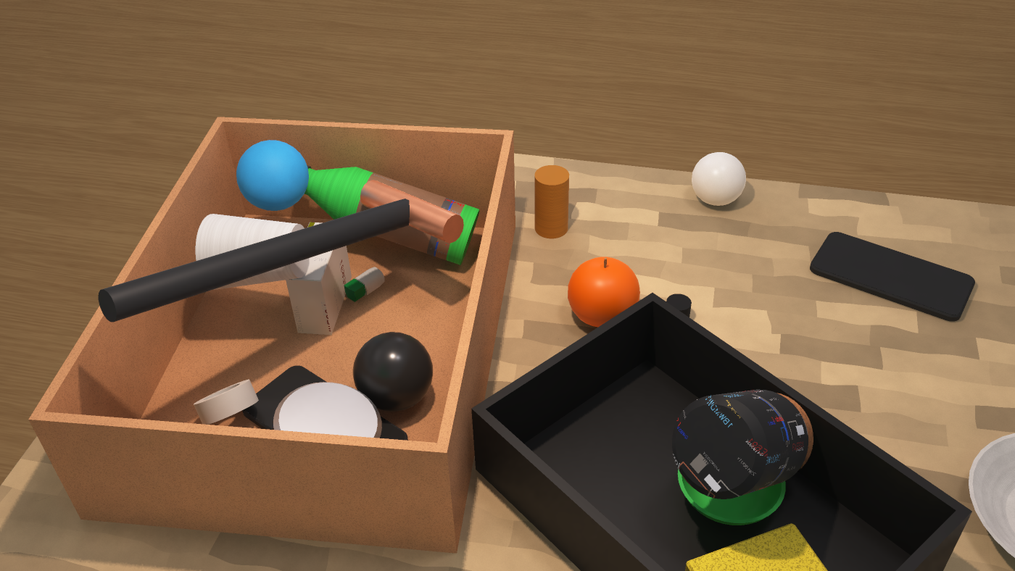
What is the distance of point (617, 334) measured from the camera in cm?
83.2

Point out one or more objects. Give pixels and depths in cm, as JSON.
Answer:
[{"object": "jar", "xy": [741, 442], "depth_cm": 67.6}, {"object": "plug", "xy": [364, 284], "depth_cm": 95.1}]

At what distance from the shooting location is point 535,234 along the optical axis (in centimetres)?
103.4

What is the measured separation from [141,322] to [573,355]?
1.209 feet

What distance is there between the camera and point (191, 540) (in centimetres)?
76.2

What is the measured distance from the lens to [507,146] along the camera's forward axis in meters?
0.943

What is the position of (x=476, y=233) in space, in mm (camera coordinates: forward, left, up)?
(1032, 32, 54)

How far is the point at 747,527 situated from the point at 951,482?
17.4cm

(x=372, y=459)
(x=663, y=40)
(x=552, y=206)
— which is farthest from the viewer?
(x=663, y=40)

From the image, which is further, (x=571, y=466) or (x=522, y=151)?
(x=522, y=151)

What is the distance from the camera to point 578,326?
3.049 ft

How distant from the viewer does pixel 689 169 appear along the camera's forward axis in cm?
237.7

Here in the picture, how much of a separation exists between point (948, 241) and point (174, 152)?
6.479 feet

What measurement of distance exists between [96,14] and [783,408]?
115.19 inches

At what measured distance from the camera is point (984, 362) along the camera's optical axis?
88.3 centimetres

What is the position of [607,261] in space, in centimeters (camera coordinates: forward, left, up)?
(90.4, -9.1, 2.2)

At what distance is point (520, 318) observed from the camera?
93.9 centimetres

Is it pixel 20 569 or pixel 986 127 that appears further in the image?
pixel 986 127
